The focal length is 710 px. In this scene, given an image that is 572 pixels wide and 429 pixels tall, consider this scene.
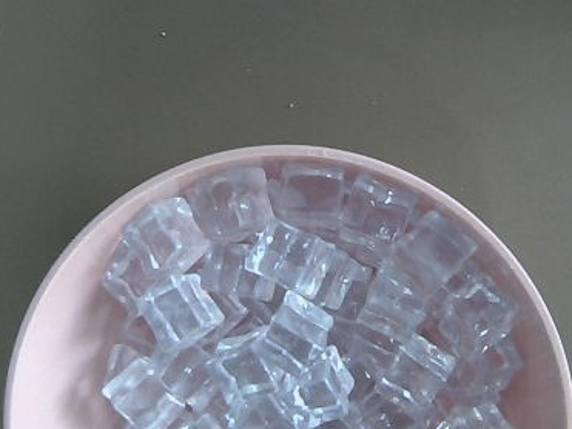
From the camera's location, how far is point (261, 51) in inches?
13.22

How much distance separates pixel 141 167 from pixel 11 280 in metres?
0.085

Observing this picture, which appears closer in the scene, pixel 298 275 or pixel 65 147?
pixel 298 275

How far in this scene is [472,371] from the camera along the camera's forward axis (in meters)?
0.285

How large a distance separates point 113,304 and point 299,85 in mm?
130

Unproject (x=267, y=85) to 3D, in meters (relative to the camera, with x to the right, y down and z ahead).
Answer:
(-0.009, -0.062, 0.338)

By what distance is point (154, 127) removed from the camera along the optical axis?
34.5cm

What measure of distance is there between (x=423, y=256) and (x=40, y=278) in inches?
7.73

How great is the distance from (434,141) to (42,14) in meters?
0.198

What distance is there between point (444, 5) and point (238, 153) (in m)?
0.144

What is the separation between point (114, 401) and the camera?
29.5cm

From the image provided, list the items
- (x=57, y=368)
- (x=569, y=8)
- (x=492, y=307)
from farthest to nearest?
(x=569, y=8), (x=57, y=368), (x=492, y=307)

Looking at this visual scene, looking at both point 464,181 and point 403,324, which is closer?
point 403,324

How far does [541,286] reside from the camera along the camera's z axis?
340mm

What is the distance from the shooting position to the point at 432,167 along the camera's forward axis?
13.27 inches

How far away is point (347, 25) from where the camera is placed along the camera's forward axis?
0.331m

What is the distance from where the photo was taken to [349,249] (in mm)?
274

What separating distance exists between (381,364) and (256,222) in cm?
7.9

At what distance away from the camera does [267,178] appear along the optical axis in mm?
268

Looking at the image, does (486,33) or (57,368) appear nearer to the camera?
(57,368)

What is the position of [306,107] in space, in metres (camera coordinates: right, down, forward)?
(0.010, -0.051, 0.337)

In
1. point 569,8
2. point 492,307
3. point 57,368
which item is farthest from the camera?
point 569,8

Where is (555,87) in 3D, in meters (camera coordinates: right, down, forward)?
(0.127, -0.060, 0.327)
